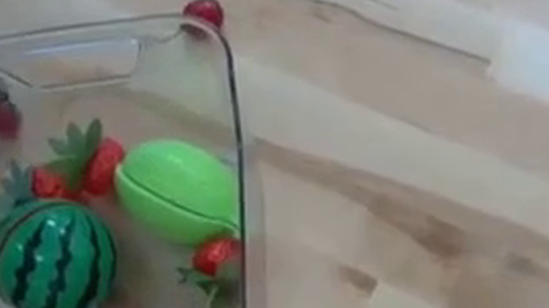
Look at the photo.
**Question:** If the image is rotated 180 degrees, which side of the green fruit at pixel (178, 190) does the watermelon end up on: left or right?
**Answer:** right

**Question:** If y increases upward from the bottom of the image, is the y of the green fruit at pixel (178, 190) minus the y of the watermelon negative or positive?
**Answer:** positive

**Question:** Which is safer from a crop that removes the bottom part of the photo, the green fruit at pixel (178, 190) or the watermelon?
**Answer:** the green fruit

**Question:** To crop the watermelon out of this picture while leaving the green fruit at pixel (178, 190) in, which edge, right or left, should the crop come from?
**Answer:** left

